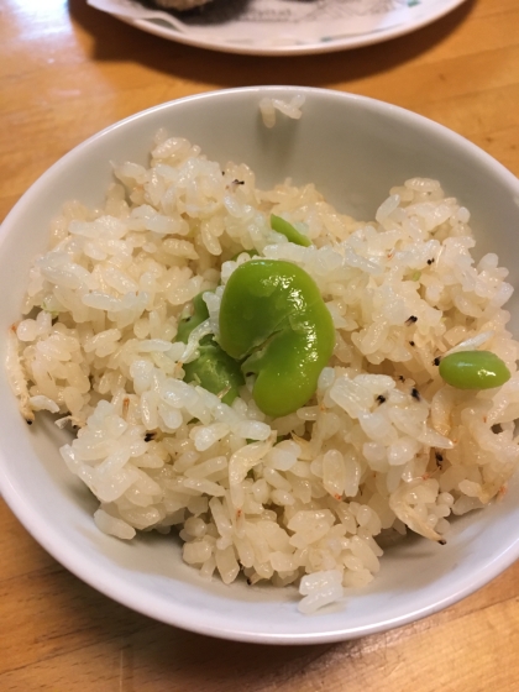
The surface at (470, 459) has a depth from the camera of 0.17 m.
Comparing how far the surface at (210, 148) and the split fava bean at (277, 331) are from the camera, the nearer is the split fava bean at (277, 331).
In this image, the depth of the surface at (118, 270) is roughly 0.19 m.
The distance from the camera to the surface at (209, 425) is 0.17 m.
